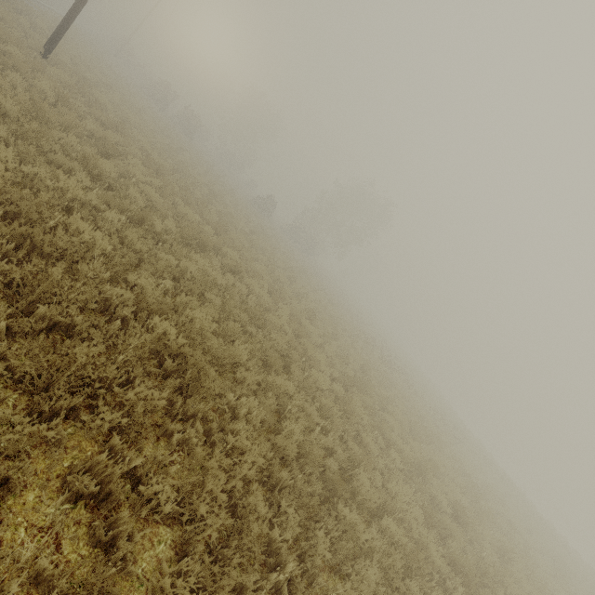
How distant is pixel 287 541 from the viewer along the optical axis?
3.90 meters

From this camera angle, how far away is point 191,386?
14.6ft

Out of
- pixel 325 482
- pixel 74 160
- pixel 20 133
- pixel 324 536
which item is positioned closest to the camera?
pixel 324 536

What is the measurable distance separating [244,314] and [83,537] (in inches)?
217

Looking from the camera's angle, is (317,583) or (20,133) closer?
(317,583)

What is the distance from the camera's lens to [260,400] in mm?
5668

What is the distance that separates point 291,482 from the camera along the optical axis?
4605 mm

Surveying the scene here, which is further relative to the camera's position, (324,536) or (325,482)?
(325,482)

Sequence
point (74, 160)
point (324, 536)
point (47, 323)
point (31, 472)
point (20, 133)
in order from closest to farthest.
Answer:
1. point (31, 472)
2. point (47, 323)
3. point (324, 536)
4. point (20, 133)
5. point (74, 160)

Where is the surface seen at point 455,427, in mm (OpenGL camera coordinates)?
(12158, -10006, -22953)

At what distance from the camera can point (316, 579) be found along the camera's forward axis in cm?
367

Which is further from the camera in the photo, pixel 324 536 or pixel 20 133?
pixel 20 133

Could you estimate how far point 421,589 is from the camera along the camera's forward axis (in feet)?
16.5

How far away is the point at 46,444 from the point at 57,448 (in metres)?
0.15

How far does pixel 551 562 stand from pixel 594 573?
16.7m

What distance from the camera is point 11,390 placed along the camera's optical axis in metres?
2.90

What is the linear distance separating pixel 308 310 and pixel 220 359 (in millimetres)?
9020

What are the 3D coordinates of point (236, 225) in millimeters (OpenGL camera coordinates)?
(-3499, 4140, -17094)

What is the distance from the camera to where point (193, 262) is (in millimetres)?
7215

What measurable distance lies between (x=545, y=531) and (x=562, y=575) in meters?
9.34
